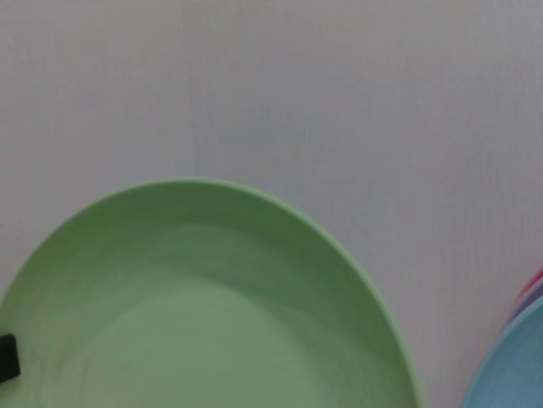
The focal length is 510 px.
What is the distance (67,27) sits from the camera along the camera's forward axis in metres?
0.635

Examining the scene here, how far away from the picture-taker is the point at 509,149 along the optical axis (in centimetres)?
38.8

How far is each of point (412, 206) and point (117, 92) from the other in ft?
1.225

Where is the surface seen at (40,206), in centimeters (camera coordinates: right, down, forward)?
(-30.3, 0.1, 66.3)

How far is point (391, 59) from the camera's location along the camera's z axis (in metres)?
0.438

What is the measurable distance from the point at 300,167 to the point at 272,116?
0.203ft

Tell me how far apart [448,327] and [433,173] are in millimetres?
123

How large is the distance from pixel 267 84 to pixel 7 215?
41.4 centimetres

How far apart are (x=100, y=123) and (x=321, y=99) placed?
28.8 cm

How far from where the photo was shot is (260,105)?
0.522 metres

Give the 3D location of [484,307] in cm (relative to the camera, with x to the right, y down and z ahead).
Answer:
(15.8, 7.8, 39.6)

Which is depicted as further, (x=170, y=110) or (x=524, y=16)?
(x=170, y=110)

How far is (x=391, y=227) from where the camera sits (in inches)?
17.20

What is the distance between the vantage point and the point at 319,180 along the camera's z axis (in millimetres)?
479

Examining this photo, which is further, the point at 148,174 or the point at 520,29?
the point at 148,174

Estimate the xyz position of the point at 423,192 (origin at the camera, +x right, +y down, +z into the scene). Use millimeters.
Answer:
(120, -10, 422)

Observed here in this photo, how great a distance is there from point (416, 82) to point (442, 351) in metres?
0.219

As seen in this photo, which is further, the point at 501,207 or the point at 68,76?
the point at 68,76

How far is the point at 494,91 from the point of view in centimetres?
39.4

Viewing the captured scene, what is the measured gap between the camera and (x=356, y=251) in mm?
454

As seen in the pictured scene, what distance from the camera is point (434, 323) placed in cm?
41.5
